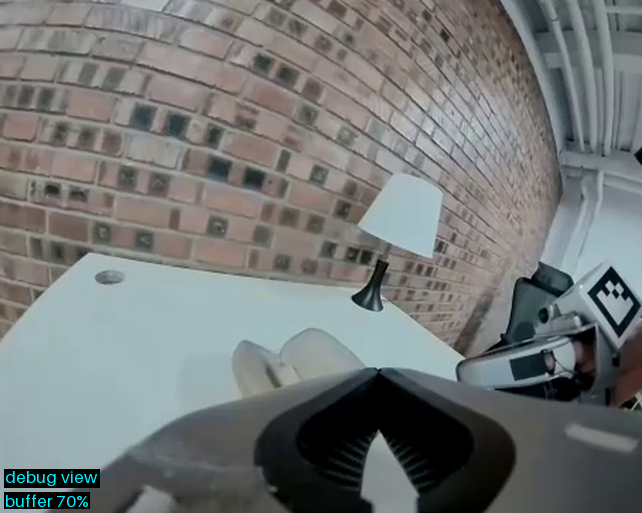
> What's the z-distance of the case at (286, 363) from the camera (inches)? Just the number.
10.8
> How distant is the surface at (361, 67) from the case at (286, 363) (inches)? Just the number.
26.7
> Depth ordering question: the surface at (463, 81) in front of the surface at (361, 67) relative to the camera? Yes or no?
No
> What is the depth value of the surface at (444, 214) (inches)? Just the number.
29.4
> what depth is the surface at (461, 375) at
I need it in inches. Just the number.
5.7
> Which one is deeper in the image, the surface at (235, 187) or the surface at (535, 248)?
surface at (535, 248)
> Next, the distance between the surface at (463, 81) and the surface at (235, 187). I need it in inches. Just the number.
34.8
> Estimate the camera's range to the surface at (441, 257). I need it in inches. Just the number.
32.8
